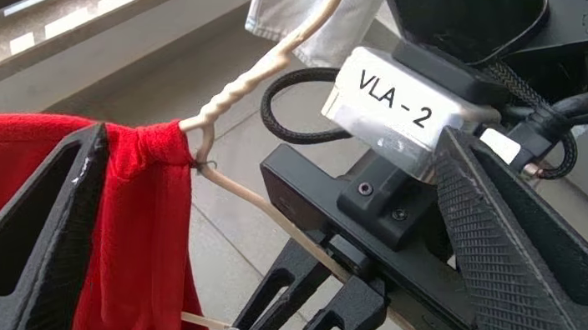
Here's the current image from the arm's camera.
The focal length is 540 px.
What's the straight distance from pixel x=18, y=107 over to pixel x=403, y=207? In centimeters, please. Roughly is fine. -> 97 centimeters.
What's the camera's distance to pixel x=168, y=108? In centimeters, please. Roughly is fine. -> 127 centimeters.
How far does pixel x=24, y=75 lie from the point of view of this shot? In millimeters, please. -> 949 millimeters.
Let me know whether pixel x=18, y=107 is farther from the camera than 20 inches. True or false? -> True.
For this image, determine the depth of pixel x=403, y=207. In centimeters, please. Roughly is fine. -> 23 centimeters.
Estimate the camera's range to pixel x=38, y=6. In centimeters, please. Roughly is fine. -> 96 centimeters.
